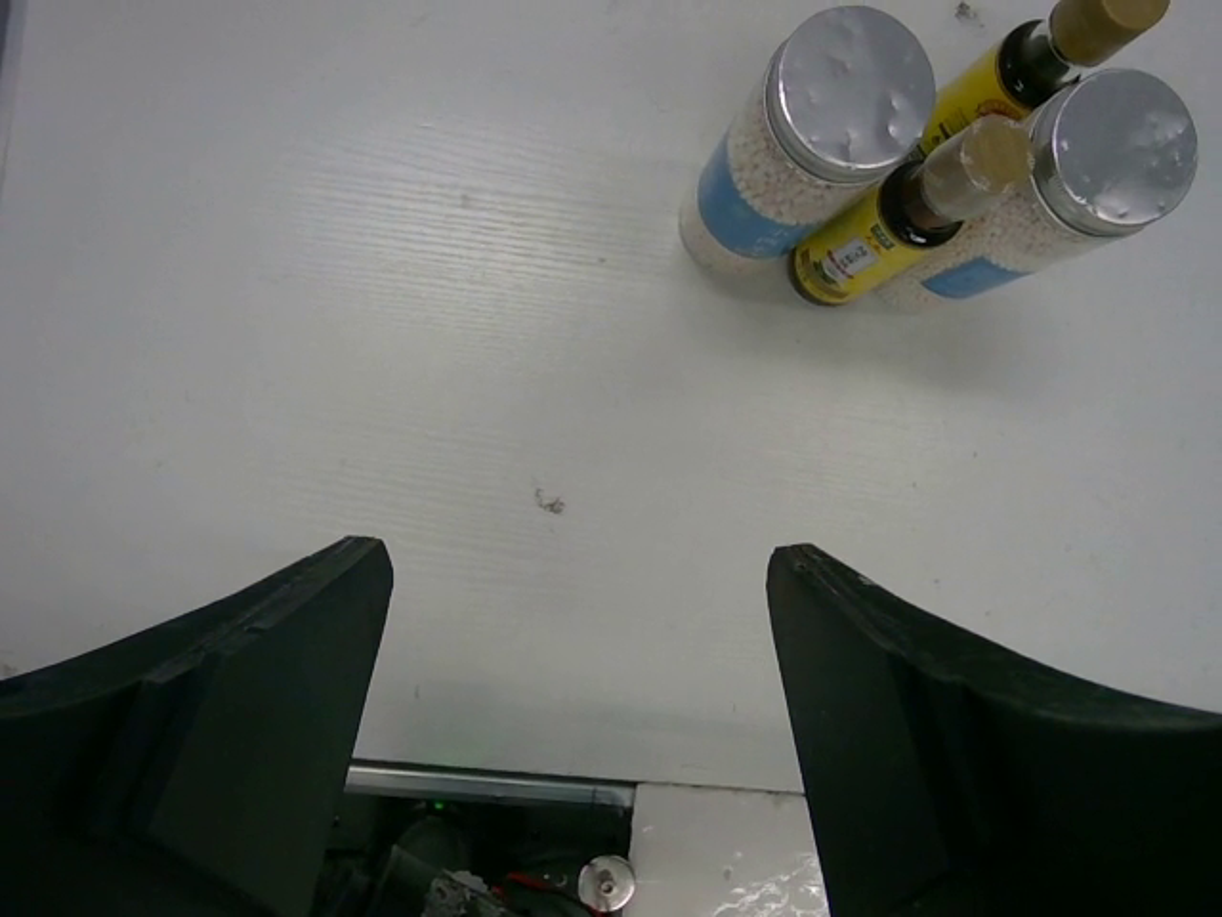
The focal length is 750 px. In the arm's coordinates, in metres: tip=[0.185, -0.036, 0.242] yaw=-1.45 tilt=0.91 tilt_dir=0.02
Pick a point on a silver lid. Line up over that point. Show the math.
Silver lid: pixel (850, 77)
Going straight down, the gripper lands at: (535, 513)
Error right in the image ≈ 0.097 m
Error up in the image ≈ 0.149 m
Image right, in the arm's axes = (cos(yaw), sin(yaw)) = (cos(-1.45), sin(-1.45)) = (0.121, -0.993)
Image up, in the arm's axes = (-sin(yaw), cos(yaw)) = (0.993, 0.121)
Move = error right × image right + error up × image up = 0.097 × (0.121, -0.993) + 0.149 × (0.993, 0.121) = (0.160, -0.078) m
Target = tip + move = (0.185, -0.036) + (0.160, -0.078) = (0.345, -0.114) m
Length of the move = √(0.160² + (-0.078)²) = 0.178 m
Lined up before moving (within 0.02 m)? 0.178 ≥ 0.02, so no
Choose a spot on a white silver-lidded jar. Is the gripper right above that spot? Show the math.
White silver-lidded jar: pixel (837, 113)
Going straight down, the gripper lands at: (535, 513)
Error right in the image ≈ 0.092 m
Error up in the image ≈ 0.137 m
Image right, in the arm's axes = (cos(yaw), sin(yaw)) = (cos(-1.45), sin(-1.45)) = (0.121, -0.993)
Image up, in the arm's axes = (-sin(yaw), cos(yaw)) = (0.993, 0.121)
Move = error right × image right + error up × image up = 0.092 × (0.121, -0.993) + 0.137 × (0.993, 0.121) = (0.147, -0.075) m
Target = tip + move = (0.185, -0.036) + (0.147, -0.075) = (0.332, -0.111) m
Length of the move = √(0.147² + (-0.075)²) = 0.165 m
Lined up (within 0.02 m)? 0.165 ≥ 0.02, so no
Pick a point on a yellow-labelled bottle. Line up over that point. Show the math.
Yellow-labelled bottle: pixel (909, 214)
Going straight down, the gripper lands at: (535, 513)
Error right in the image ≈ 0.137 m
Error up in the image ≈ 0.118 m
Image right, in the arm's axes = (cos(yaw), sin(yaw)) = (cos(-1.45), sin(-1.45)) = (0.121, -0.993)
Image up, in the arm's axes = (-sin(yaw), cos(yaw)) = (0.993, 0.121)
Move = error right × image right + error up × image up = 0.137 × (0.121, -0.993) + 0.118 × (0.993, 0.121) = (0.134, -0.122) m
Target = tip + move = (0.185, -0.036) + (0.134, -0.122) = (0.319, -0.158) m
Length of the move = √(0.134² + (-0.122)²) = 0.181 m
Lined up before moving (within 0.02 m)? 0.181 ≥ 0.02, so no
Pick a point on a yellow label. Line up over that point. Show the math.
Yellow label: pixel (978, 94)
Going straight down, the gripper lands at: (535, 513)
Error right in the image ≈ 0.184 m
Error up in the image ≈ 0.183 m
Image right, in the arm's axes = (cos(yaw), sin(yaw)) = (cos(-1.45), sin(-1.45)) = (0.121, -0.993)
Image up, in the arm's axes = (-sin(yaw), cos(yaw)) = (0.993, 0.121)
Move = error right × image right + error up × image up = 0.184 × (0.121, -0.993) + 0.183 × (0.993, 0.121) = (0.204, -0.161) m
Target = tip + move = (0.185, -0.036) + (0.204, -0.161) = (0.389, -0.197) m
Length of the move = √(0.204² + (-0.161)²) = 0.260 m
Lined up before moving (within 0.02 m)? 0.260 ≥ 0.02, so no
